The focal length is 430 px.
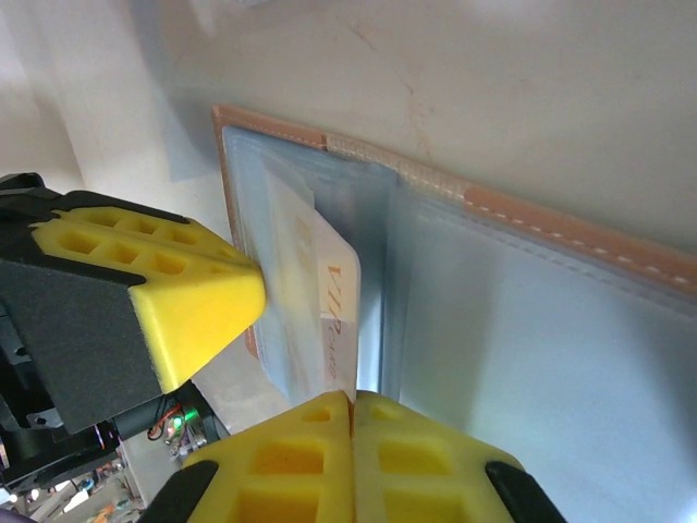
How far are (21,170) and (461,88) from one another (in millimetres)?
652

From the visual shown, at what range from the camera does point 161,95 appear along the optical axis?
195 mm

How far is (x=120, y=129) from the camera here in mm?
291

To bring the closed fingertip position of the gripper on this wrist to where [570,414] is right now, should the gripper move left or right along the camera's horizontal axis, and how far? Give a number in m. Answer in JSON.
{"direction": "right", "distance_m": 0.037}

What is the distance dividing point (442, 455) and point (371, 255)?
43 millimetres

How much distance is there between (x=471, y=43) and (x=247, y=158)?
0.250ft

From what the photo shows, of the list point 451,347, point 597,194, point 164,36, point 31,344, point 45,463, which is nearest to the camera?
point 597,194

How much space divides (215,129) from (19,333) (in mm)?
86

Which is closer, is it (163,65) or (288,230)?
(288,230)

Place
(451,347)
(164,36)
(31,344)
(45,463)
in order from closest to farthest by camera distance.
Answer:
(451,347), (31,344), (164,36), (45,463)

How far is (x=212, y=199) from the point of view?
183 mm

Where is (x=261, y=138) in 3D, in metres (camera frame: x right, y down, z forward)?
(-0.024, -0.035, 0.123)

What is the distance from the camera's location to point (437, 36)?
0.07m

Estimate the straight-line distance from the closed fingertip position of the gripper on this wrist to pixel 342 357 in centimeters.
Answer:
1.2

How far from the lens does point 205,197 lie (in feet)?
0.62

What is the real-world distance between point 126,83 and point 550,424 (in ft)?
0.86

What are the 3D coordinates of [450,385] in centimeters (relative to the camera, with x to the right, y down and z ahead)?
(2.3, 2.8, 9.6)

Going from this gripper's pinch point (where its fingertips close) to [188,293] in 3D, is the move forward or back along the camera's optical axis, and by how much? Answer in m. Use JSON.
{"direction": "forward", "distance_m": 0.024}

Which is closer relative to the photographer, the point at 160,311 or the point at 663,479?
the point at 663,479

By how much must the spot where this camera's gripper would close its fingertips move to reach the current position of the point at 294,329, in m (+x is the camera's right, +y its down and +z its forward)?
(-0.017, -0.014, 0.031)

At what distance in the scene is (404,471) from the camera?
0.07 meters

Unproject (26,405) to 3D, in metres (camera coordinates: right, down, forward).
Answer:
(-0.100, 0.045, 0.133)

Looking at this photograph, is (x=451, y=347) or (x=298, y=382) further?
(x=298, y=382)

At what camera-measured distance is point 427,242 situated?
8.7 cm

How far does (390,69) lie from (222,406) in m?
0.29

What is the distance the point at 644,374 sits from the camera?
0.06 m

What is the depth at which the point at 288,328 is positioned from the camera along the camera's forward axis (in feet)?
0.43
